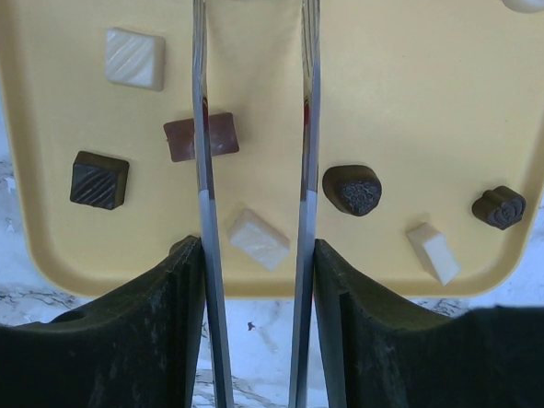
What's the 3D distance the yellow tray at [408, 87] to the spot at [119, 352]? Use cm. 19.7 cm
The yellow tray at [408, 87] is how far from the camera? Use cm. 20.4 cm
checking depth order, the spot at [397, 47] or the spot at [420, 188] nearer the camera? the spot at [397, 47]
